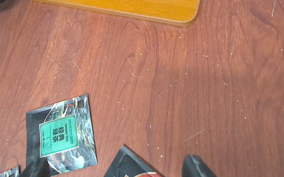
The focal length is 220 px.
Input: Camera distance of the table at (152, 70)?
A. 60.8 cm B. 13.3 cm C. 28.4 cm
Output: C
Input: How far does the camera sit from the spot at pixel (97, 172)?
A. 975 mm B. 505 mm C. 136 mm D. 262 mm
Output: D
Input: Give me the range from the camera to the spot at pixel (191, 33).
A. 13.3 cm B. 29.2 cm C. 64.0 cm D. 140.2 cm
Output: B
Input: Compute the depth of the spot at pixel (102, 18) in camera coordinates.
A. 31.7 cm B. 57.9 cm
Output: A
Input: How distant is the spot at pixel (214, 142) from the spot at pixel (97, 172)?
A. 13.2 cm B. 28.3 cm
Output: A
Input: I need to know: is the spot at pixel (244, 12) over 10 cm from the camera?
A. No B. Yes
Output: B
